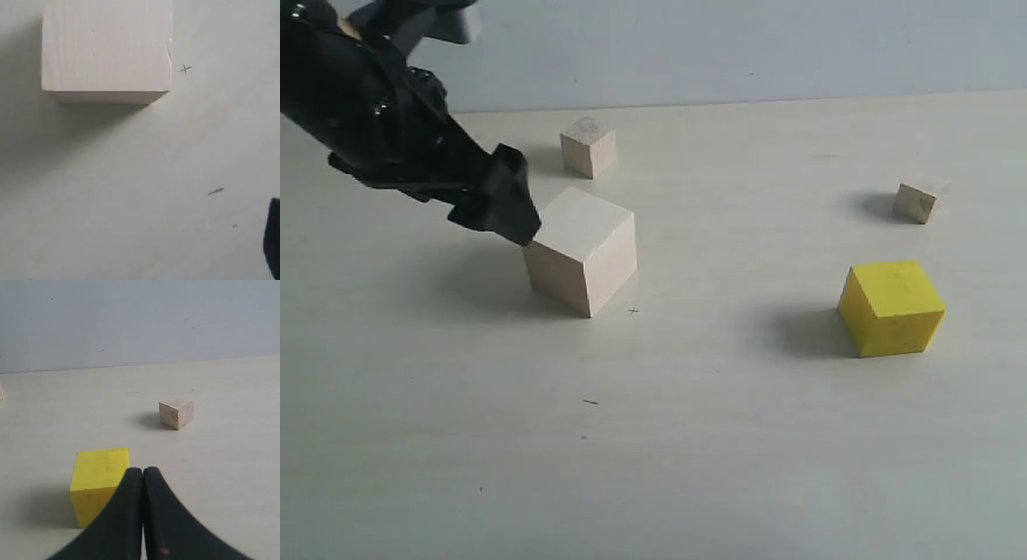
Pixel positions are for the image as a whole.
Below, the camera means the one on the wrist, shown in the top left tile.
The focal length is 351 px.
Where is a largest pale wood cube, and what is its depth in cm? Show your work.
Pixel: (108, 36)
Edge pixels: (42, 38), (171, 38)
Apparent size = 171 - 42 = 129 px
Real size ≈ 8.0 cm
Distance = focal length * real size / apparent size = 351 * 8.0 / 129 = 21.8 cm
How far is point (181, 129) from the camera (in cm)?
30.0
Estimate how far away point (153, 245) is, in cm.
29.0
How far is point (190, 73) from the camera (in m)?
0.30
